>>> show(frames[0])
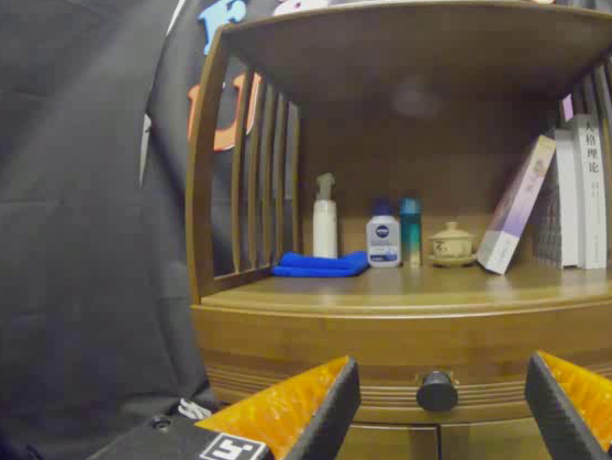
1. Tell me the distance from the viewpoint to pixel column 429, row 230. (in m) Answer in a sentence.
Along the camera's viewing axis, pixel column 429, row 230 is 0.72 m out.
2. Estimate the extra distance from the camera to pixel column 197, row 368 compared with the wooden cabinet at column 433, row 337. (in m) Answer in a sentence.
Behind the wooden cabinet at column 433, row 337, at a greater camera distance, sits pixel column 197, row 368, by 1.04 m.
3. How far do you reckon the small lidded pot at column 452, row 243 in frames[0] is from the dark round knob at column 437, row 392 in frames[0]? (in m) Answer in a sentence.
The small lidded pot at column 452, row 243 in frames[0] and the dark round knob at column 437, row 392 in frames[0] sit about 0.41 m from each other.
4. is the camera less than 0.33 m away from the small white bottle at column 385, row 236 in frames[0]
no
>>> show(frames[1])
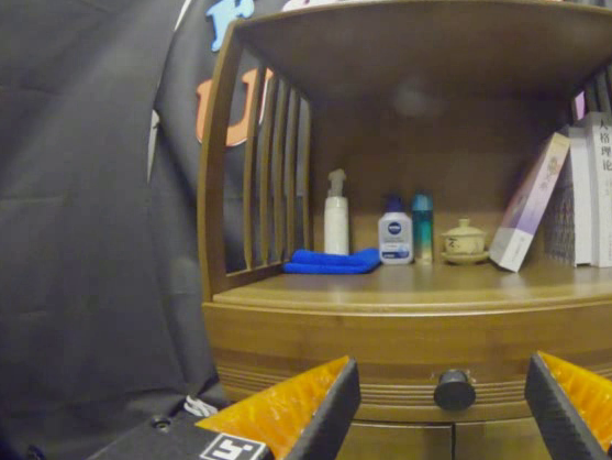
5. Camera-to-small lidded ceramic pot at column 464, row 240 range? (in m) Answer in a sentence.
From the viewpoint of this photo, the small lidded ceramic pot at column 464, row 240 is 0.61 m away.
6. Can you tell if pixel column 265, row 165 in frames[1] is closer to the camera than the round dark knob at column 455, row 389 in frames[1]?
no
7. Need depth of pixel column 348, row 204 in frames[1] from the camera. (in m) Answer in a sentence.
Pixel column 348, row 204 in frames[1] is at a depth of 0.77 m.
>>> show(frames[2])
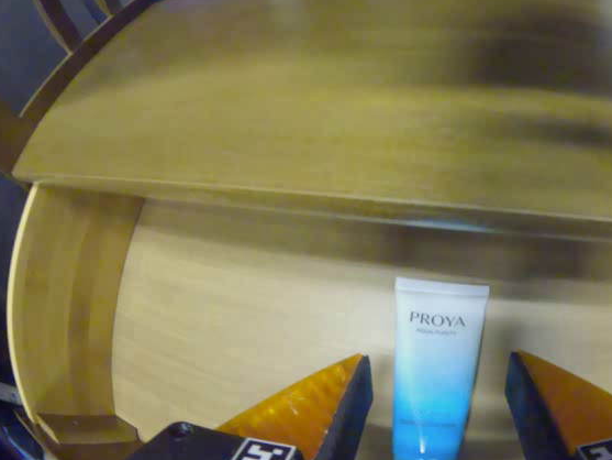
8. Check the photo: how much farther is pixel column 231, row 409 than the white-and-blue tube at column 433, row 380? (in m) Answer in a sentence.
Depth-wise, pixel column 231, row 409 exceeds the white-and-blue tube at column 433, row 380 by 0.05 m.
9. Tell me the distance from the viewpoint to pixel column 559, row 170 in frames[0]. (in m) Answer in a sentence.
Pixel column 559, row 170 in frames[0] appears at a camera distance of 0.46 m.
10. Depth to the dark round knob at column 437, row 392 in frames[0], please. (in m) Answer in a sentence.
The camera is separated from the dark round knob at column 437, row 392 in frames[0] by 0.27 m.
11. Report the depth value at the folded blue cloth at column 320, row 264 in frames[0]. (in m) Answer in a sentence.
Looking through the camera, the folded blue cloth at column 320, row 264 in frames[0] is about 0.61 m away.
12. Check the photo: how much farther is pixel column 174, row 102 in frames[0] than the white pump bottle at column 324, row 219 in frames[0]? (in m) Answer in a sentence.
Depth-wise, pixel column 174, row 102 in frames[0] exceeds the white pump bottle at column 324, row 219 in frames[0] by 0.75 m.
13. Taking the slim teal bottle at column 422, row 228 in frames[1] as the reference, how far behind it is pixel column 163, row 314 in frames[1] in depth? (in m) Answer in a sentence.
The range offset of pixel column 163, row 314 in frames[1] beyond the slim teal bottle at column 422, row 228 in frames[1] is 0.73 m.
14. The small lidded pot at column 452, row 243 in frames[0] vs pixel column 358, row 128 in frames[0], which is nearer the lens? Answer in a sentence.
Between pixel column 358, row 128 in frames[0] and the small lidded pot at column 452, row 243 in frames[0], the nearer to the camera turns out to be the small lidded pot at column 452, row 243 in frames[0].
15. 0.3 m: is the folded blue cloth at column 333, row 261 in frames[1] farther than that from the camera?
yes
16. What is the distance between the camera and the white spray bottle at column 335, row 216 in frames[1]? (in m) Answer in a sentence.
From where the picture was taken, the white spray bottle at column 335, row 216 in frames[1] is about 0.70 m away.
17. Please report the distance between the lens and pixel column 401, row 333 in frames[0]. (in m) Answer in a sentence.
The range from the camera to pixel column 401, row 333 in frames[0] is 0.32 m.
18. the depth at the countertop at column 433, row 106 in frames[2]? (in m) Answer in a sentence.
The camera is separated from the countertop at column 433, row 106 in frames[2] by 0.09 m.
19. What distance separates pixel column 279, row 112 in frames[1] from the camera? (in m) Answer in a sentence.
Along the camera's viewing axis, pixel column 279, row 112 in frames[1] is 0.66 m out.
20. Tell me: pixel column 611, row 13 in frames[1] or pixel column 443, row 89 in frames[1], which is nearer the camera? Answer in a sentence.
Looking at pixel column 611, row 13 in frames[1] and pixel column 443, row 89 in frames[1], what sits nearer the lens is pixel column 611, row 13 in frames[1].
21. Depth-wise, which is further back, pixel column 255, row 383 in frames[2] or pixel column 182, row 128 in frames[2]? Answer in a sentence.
Comparing how far pixel column 255, row 383 in frames[2] and pixel column 182, row 128 in frames[2] are from the camera, the farther is pixel column 255, row 383 in frames[2].
